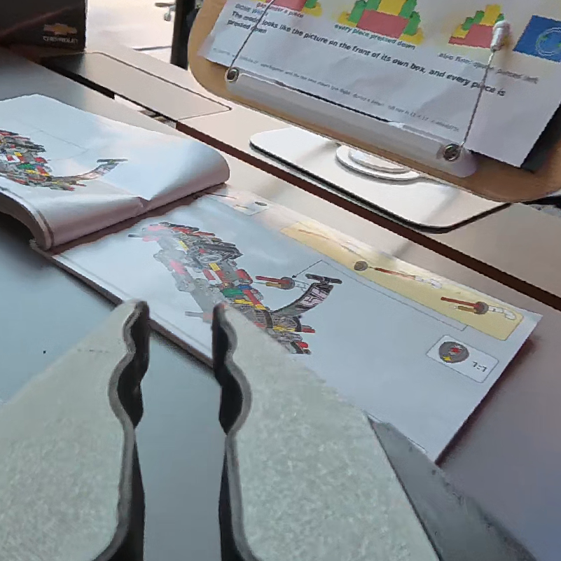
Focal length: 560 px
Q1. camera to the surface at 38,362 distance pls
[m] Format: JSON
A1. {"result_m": 0.265}

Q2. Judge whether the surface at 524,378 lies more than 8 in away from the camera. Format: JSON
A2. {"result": true}

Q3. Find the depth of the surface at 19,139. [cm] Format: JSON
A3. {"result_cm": 46.5}

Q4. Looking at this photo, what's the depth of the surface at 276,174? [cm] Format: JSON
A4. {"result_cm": 55.2}

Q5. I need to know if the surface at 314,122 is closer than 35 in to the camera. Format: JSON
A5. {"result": true}

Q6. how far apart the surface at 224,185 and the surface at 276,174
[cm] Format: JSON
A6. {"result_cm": 7.4}

